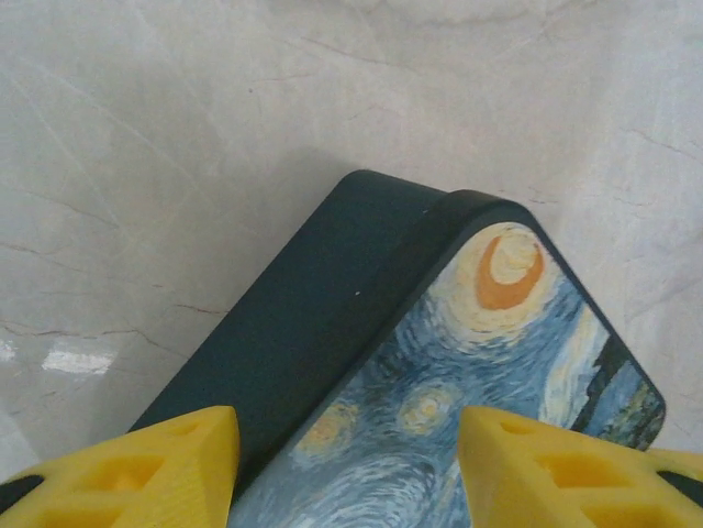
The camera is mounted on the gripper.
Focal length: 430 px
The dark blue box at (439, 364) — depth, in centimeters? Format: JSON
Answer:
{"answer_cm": 10}
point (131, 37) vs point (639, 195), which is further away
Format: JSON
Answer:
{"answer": "point (639, 195)"}
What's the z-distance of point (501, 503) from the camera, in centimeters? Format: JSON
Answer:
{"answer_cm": 7}
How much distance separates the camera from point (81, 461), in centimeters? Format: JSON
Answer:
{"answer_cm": 7}
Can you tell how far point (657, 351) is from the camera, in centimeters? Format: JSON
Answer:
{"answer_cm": 27}
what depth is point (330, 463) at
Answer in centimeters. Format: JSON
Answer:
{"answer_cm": 10}
